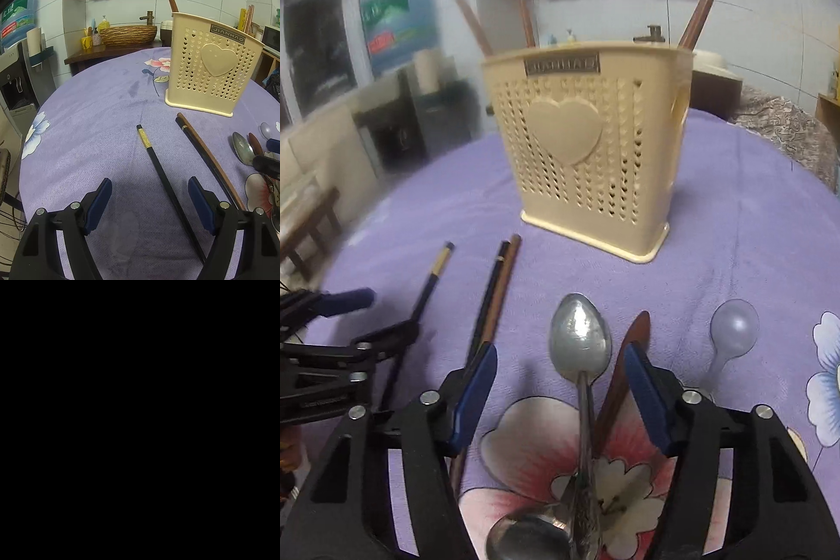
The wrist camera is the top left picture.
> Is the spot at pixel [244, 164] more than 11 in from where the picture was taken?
nope
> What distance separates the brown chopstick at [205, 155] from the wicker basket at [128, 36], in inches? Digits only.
30.3
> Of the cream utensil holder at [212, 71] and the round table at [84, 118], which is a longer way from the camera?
round table
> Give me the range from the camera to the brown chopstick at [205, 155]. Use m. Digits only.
0.147
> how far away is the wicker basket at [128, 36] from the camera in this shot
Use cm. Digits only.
58.1
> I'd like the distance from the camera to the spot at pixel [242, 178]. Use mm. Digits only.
126
